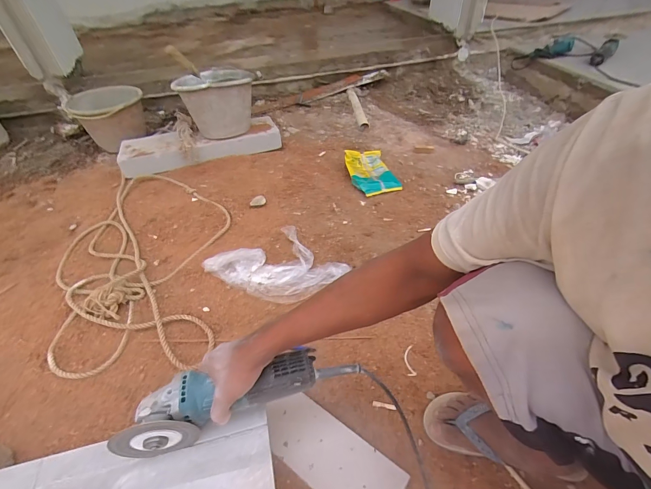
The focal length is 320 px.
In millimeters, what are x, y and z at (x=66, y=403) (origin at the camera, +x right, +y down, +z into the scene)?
(-492, 303, 616)

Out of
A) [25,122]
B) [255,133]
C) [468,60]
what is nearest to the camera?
[255,133]

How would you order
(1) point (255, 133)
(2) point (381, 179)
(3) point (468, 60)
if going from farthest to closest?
1. (3) point (468, 60)
2. (1) point (255, 133)
3. (2) point (381, 179)

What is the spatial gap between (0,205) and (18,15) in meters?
0.79

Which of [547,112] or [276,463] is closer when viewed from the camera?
[276,463]

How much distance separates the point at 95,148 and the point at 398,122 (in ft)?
4.57

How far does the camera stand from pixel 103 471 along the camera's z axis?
0.44 metres

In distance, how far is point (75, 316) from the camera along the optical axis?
2.470 feet

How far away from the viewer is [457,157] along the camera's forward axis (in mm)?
1378

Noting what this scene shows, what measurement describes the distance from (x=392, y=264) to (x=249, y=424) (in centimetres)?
31.6

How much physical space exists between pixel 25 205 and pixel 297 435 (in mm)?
1295

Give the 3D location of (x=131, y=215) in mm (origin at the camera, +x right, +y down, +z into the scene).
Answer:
(-632, -94, 1053)

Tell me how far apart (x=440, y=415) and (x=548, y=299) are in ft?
1.38

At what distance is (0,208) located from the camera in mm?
1165

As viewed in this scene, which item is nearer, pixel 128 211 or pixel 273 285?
pixel 273 285

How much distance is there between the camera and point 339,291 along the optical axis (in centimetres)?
41.7

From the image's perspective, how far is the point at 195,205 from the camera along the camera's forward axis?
1.07 metres

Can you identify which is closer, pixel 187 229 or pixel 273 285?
pixel 273 285

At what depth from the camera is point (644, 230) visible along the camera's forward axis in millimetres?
182

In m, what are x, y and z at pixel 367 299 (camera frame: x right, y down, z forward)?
(0.053, 0.070, 0.410)

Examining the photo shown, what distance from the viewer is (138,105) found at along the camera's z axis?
133.9cm

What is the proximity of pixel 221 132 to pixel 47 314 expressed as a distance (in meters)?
0.82

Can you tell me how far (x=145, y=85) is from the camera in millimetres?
1633
